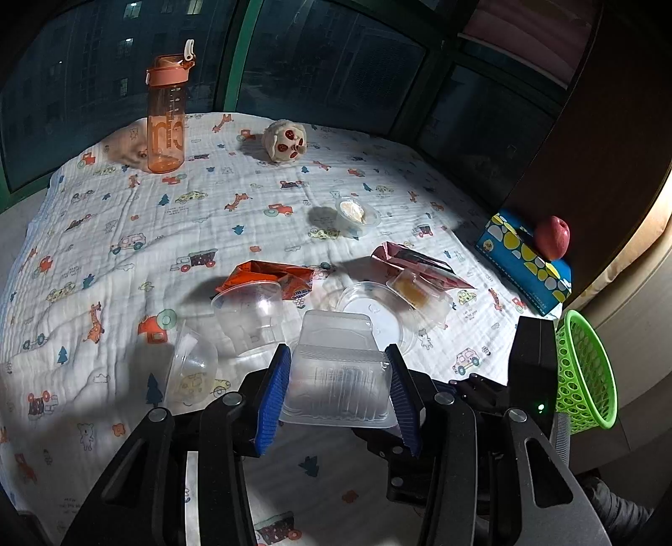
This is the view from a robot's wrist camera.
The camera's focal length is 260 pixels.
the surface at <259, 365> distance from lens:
0.216 meters
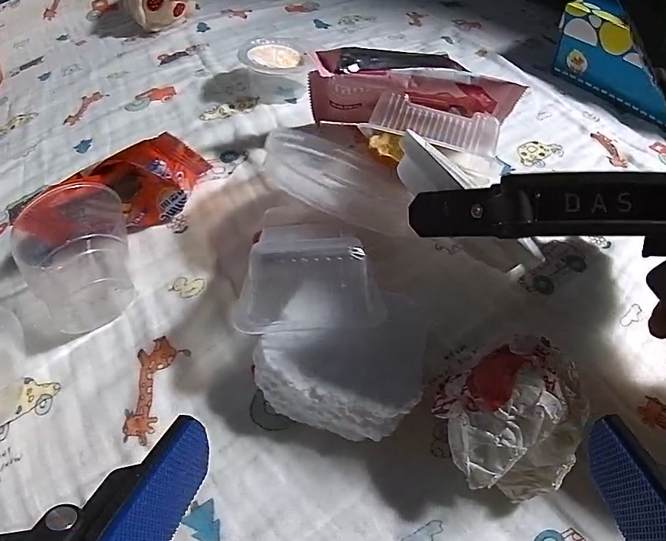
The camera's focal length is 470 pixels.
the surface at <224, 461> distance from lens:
0.175 meters
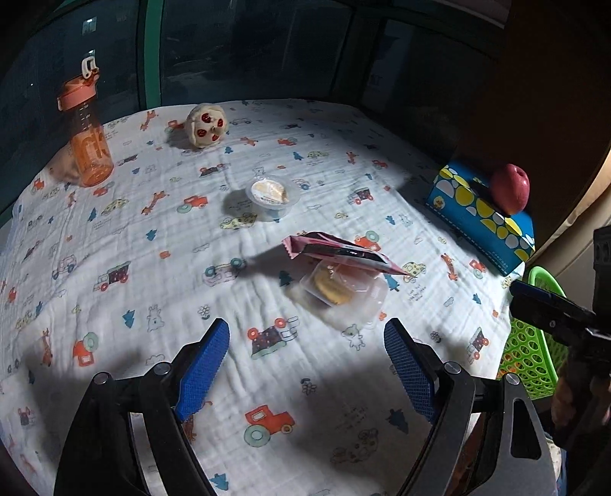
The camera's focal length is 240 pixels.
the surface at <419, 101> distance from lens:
0.544 meters
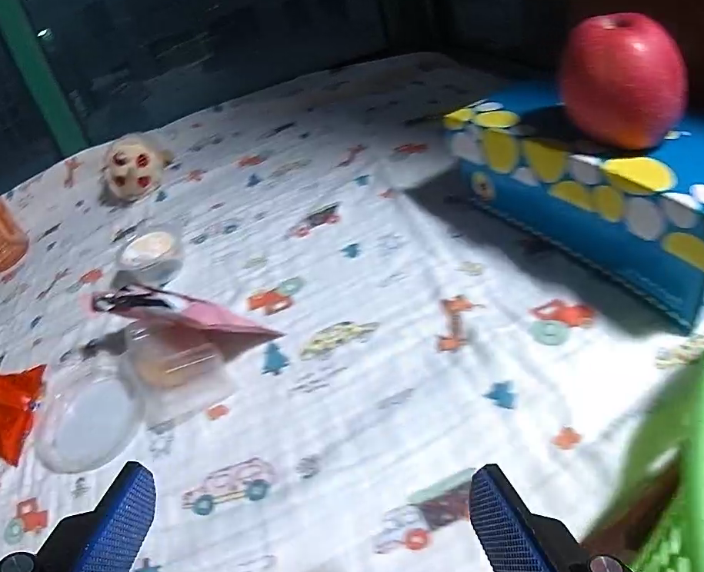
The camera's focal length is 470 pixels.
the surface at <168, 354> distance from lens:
0.284 meters
